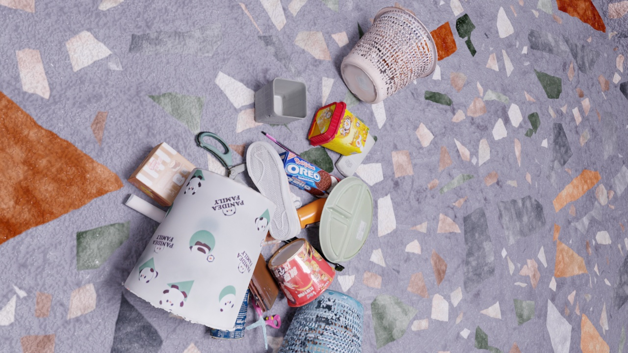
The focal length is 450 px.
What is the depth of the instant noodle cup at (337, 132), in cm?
117.1
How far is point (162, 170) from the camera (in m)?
0.894
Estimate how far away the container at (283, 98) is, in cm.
107.8
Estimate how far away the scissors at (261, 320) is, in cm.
103.4
